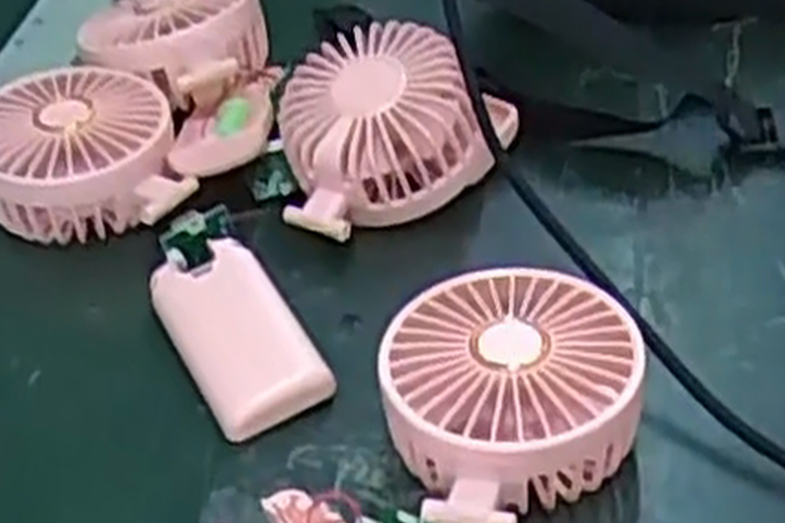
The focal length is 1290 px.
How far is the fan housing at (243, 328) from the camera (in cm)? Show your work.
Endpoints: (172, 248), (272, 428)
Physical span ≈ 7.8 cm
Span in pixels = √((272 − 172)² + (428 − 248)²) = 206 px
Distance = focal length × physical span ÷ span in pixels = 1290 × 7.8 ÷ 206 = 48.8 cm
